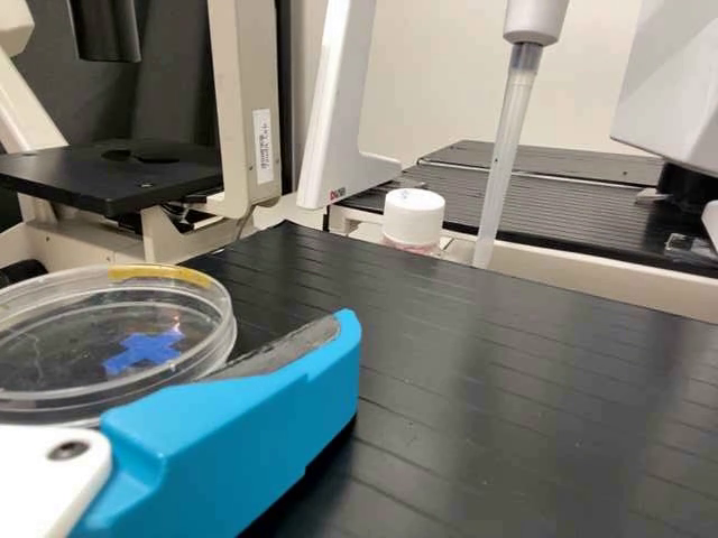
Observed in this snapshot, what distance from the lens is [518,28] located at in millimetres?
303

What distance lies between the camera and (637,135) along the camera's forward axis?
511 millimetres

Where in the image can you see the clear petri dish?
[169, 308]

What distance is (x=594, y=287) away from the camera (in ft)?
1.285
